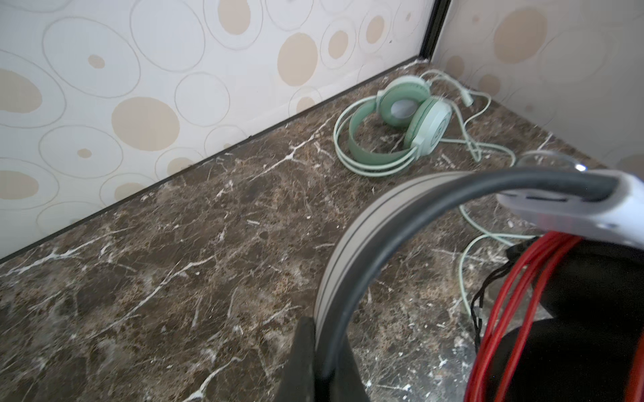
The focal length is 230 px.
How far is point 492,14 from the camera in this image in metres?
0.54

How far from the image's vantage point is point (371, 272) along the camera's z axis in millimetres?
64

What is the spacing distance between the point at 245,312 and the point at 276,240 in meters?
0.12

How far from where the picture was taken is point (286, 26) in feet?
1.48

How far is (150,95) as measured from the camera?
1.316ft

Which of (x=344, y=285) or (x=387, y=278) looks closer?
(x=344, y=285)

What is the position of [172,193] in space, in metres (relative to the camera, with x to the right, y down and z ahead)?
(-0.303, -0.014, 0.464)

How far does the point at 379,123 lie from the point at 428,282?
1.130ft

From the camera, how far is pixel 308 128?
1.762 ft

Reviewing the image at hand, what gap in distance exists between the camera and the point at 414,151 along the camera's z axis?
0.42 m

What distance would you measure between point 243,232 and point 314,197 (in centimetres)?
14.4

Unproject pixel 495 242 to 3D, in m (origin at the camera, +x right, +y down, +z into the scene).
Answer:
(0.294, 0.065, 0.374)

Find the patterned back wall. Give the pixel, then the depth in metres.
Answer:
(139, 104), 0.400 metres

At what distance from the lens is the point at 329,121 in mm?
546

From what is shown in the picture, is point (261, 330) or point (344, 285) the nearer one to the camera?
point (344, 285)

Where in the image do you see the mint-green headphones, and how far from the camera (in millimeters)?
(401, 121), 501 millimeters

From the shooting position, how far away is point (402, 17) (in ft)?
1.92

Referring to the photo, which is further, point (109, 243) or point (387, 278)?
point (109, 243)

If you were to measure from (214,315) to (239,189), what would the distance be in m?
0.22
